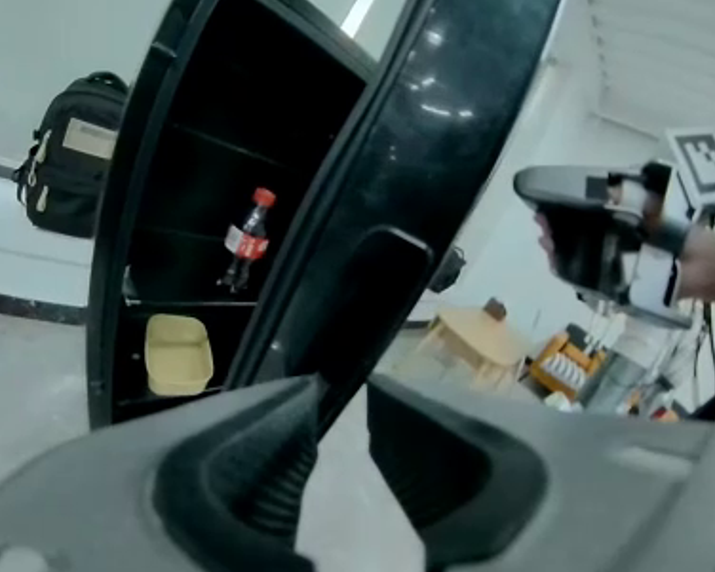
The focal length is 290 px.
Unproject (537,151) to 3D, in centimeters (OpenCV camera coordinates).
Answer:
(150.5, -104.9, 201.8)

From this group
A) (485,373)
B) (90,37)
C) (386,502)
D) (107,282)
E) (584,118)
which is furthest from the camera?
(584,118)

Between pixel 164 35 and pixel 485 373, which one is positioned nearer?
pixel 164 35

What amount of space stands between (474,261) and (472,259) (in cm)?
2.3

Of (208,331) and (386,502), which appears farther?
(386,502)

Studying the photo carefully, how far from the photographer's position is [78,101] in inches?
17.45

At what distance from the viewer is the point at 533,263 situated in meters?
2.153

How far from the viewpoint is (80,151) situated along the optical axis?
50.3 cm

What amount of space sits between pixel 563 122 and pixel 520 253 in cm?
121.4

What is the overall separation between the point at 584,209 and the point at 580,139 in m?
2.882

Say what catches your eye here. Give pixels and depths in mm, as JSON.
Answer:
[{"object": "yellow container", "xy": [177, 354], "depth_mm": 478}, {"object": "red-capped bottle", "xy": [251, 240], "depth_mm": 369}]

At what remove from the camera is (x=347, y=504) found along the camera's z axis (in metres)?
0.955

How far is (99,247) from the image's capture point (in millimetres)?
205

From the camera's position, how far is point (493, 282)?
7.603 ft

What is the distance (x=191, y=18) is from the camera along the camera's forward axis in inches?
5.62

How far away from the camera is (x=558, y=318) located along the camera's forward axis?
231.5 centimetres

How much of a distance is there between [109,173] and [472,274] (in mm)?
2517

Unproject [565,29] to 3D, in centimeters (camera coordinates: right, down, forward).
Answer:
(165.9, -183.8, 140.8)
